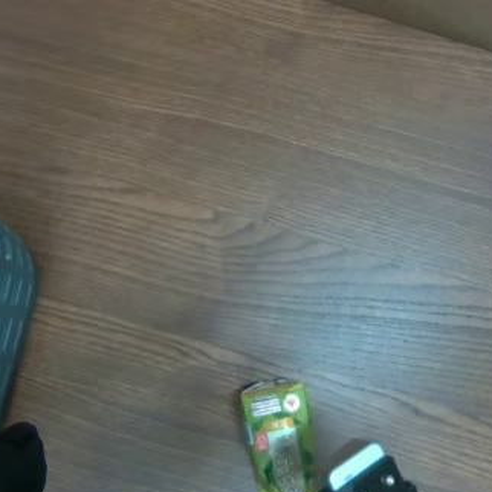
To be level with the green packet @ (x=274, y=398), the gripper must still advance 26 centimeters.
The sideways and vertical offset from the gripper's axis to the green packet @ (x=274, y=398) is 2 centimeters to the left and 20 centimeters down.
